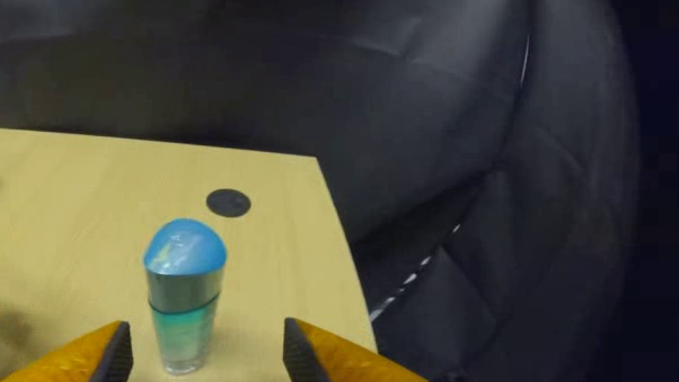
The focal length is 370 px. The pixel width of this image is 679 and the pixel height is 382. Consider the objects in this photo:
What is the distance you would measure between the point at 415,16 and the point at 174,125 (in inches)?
16.48

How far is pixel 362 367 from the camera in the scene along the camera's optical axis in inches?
4.40

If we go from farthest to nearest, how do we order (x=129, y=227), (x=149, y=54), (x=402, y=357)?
(x=402, y=357), (x=149, y=54), (x=129, y=227)

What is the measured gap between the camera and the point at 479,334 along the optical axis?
0.696 meters

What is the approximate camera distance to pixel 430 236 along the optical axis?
75.9cm

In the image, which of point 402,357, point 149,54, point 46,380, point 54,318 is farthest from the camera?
point 402,357

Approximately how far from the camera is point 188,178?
431 millimetres

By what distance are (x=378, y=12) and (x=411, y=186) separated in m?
0.343

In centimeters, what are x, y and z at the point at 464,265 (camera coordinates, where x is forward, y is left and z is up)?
(75.0, -29.0, -18.3)

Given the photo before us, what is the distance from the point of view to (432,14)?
0.472 m

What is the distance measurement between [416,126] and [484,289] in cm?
41.9

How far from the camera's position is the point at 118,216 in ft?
1.121

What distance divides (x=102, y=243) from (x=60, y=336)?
0.422ft

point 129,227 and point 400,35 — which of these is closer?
point 129,227

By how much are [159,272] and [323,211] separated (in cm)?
31.6

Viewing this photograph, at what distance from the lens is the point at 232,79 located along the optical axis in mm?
462

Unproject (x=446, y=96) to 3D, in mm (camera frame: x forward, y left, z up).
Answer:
(556, -186, 167)

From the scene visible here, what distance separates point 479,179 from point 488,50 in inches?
11.15

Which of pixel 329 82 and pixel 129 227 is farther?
pixel 329 82

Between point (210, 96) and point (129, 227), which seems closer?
point (129, 227)

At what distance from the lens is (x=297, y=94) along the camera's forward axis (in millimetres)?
498

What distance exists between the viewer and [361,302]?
13.50 inches

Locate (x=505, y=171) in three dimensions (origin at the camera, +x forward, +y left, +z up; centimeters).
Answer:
(65.9, -34.1, 3.5)
